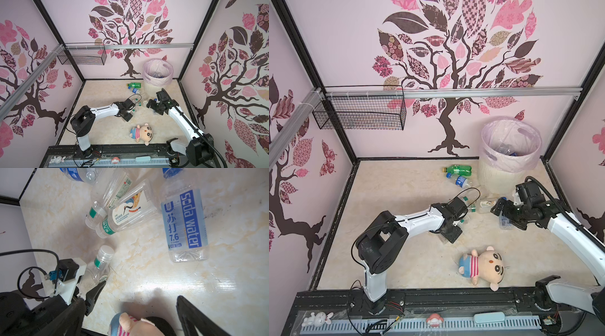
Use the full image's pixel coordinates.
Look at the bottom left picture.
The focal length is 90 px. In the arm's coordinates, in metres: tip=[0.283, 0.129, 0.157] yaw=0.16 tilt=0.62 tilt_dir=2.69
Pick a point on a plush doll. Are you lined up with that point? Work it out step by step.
Plush doll: pixel (131, 325)
Going straight down, the gripper lands at: (160, 263)
Error right in the image: about -0.054 m
Error up in the image: about -0.141 m
Image right, in the arm's axes = (cos(yaw), sin(yaw)) = (cos(0.16), sin(0.16)) = (0.987, 0.159)
Image up, in the arm's axes = (-sin(yaw), cos(yaw)) = (-0.159, 0.987)
Move = error right * image right + error up * image up = -0.054 * (0.987, 0.159) + (-0.141) * (-0.159, 0.987) = (-0.031, -0.148) m
Target = tip + move = (0.283, 0.129) + (-0.031, -0.148) = (0.252, -0.019) m
Distance to move = sqrt((-0.031)^2 + (-0.148)^2) = 0.151 m
Lined up (within 0.02 m)? 0.151 >= 0.02, so no
